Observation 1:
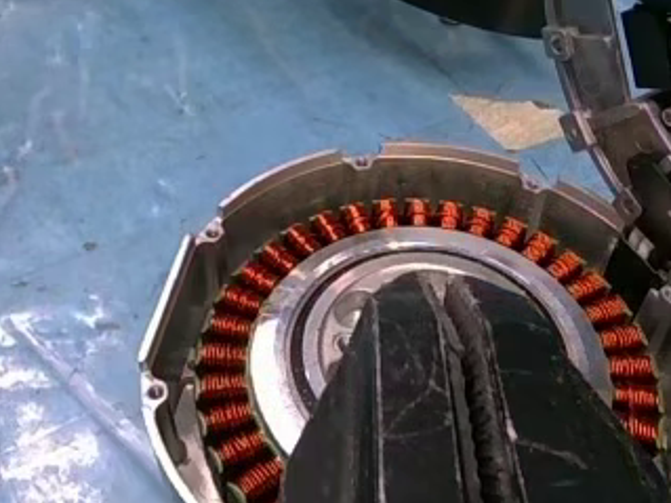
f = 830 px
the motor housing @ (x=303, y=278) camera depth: 149 mm
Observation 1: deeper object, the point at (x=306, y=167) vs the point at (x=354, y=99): The point at (x=354, y=99)
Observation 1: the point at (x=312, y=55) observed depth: 244 mm
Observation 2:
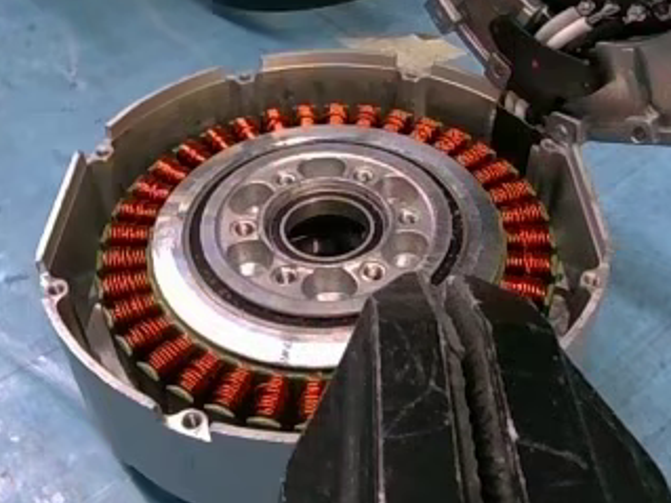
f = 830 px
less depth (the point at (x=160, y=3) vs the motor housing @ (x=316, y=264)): The motor housing @ (x=316, y=264)
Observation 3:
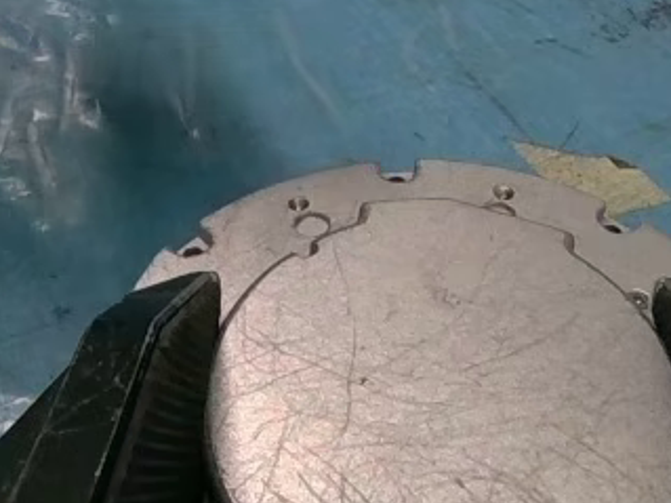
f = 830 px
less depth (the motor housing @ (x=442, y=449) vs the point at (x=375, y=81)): The motor housing @ (x=442, y=449)
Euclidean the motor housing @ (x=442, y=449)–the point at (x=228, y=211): 49 mm
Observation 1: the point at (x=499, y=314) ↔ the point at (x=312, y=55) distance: 171 mm
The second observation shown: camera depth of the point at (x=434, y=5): 159 mm
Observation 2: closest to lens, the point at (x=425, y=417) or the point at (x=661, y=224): The point at (x=425, y=417)
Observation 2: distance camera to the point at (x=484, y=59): 159 mm
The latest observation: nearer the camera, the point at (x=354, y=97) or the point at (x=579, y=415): The point at (x=579, y=415)
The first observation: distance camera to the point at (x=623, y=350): 143 mm
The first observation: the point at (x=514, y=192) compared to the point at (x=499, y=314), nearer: The point at (x=499, y=314)
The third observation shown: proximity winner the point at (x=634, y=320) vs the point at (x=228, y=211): The point at (x=634, y=320)
